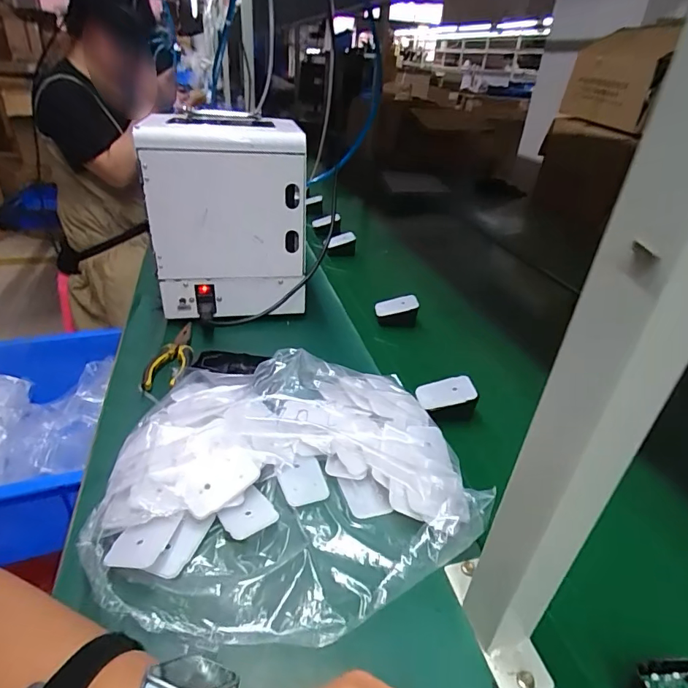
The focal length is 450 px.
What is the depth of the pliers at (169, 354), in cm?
61.1
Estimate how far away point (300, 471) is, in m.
0.39
